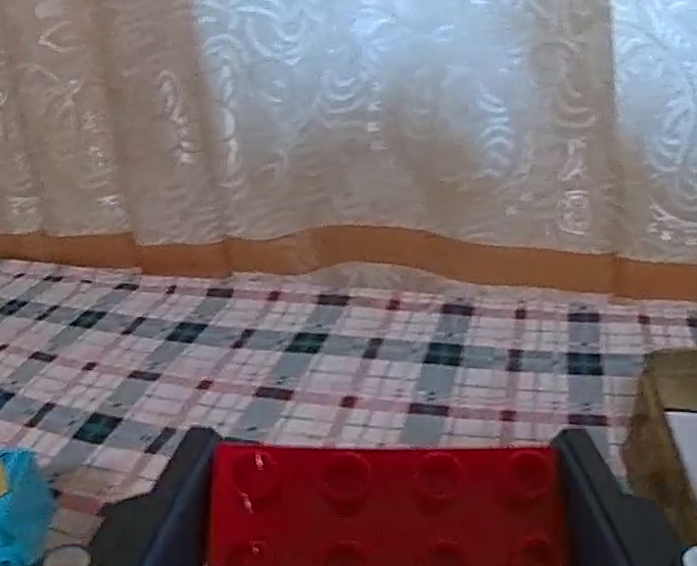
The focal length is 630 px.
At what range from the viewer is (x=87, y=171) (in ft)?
1.562

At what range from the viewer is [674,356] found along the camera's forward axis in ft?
0.858

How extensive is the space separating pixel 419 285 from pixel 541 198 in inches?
4.21

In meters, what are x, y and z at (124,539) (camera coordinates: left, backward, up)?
(0.033, -0.081, -0.037)

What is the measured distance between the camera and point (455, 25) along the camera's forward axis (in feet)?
1.204

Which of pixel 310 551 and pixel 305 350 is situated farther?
pixel 305 350

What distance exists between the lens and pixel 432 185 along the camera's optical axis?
0.426 meters

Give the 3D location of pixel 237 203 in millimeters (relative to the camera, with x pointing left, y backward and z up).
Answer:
(80, -443, 57)

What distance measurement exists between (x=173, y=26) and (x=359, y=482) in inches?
14.64

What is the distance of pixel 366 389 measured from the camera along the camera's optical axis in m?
0.340

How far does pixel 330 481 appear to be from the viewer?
102mm

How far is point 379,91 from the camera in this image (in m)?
0.416

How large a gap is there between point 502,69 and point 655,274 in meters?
0.180

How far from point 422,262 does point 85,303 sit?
257 millimetres

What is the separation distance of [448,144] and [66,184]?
1.031ft

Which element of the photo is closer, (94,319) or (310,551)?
(310,551)

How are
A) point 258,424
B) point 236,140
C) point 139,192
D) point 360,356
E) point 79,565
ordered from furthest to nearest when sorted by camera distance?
point 139,192 > point 236,140 > point 360,356 > point 258,424 > point 79,565

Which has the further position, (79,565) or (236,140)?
(236,140)

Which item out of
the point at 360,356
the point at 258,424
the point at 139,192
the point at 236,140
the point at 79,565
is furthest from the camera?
the point at 139,192

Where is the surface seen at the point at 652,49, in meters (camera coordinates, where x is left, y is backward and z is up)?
(-0.186, -0.334, 0.145)

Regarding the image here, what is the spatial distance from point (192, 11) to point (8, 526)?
325 mm

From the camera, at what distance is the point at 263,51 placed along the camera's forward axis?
39.0cm

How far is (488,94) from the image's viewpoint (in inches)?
14.72
